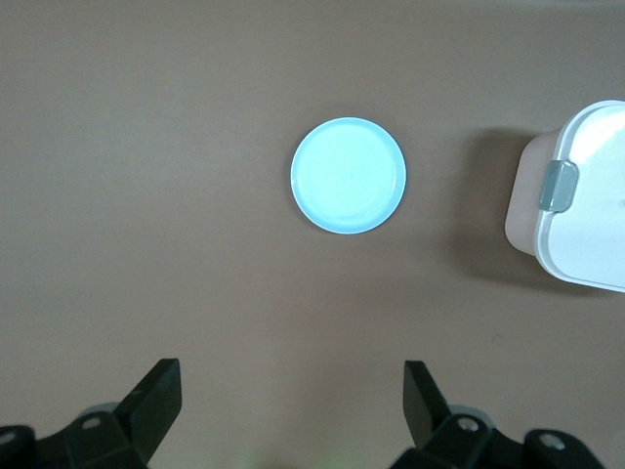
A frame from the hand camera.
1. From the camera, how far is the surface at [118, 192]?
Its depth is about 62.5 centimetres.
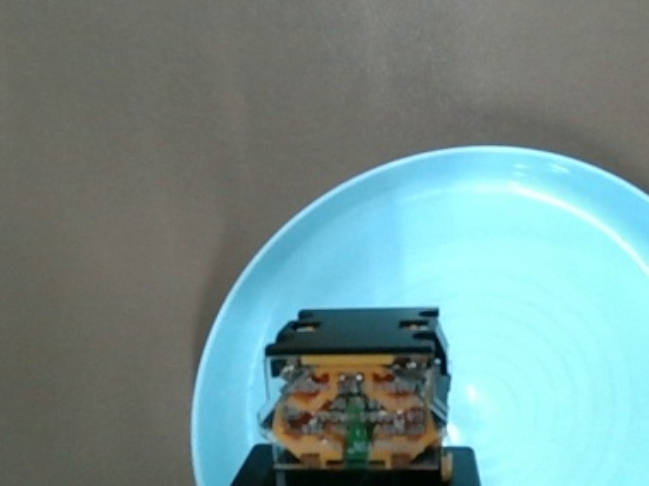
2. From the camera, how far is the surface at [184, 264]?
Its depth is about 22.6 centimetres.
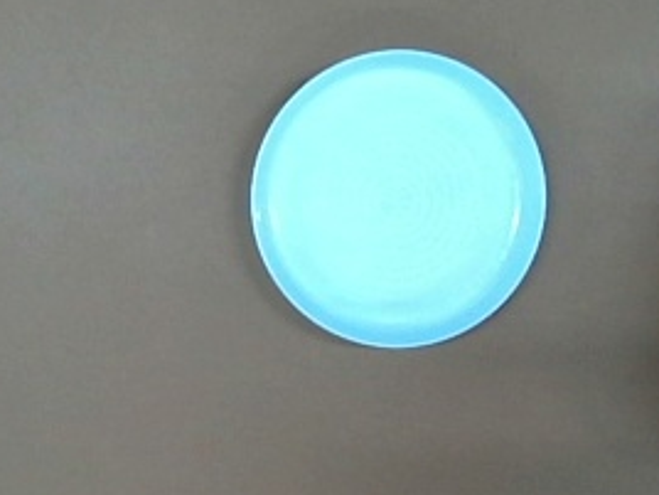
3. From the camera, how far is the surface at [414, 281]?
Its depth is about 62.0 centimetres.
